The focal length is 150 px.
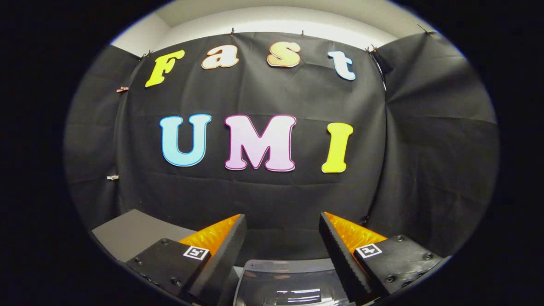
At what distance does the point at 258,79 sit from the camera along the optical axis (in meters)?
0.662

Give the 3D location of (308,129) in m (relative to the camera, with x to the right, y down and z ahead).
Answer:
(0.169, -0.129, 0.673)

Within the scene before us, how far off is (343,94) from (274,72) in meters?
0.400

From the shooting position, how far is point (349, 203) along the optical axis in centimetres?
68.0

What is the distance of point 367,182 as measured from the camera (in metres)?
0.683

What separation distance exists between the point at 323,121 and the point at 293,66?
15.17 inches

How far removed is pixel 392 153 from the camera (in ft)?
2.216

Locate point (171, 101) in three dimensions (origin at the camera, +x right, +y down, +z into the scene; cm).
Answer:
(-60.4, -34.4, 67.3)

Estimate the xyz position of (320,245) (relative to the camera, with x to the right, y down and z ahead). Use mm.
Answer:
(274, 631, 679)

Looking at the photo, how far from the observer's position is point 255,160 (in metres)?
0.679

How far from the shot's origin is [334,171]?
2.229 feet

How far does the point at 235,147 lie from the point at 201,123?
23.6cm

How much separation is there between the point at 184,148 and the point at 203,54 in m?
0.692

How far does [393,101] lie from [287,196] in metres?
0.947

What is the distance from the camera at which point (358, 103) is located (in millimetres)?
672

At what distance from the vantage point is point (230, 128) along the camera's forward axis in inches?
26.70

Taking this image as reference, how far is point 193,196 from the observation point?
695 millimetres

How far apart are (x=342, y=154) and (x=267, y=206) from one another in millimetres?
475
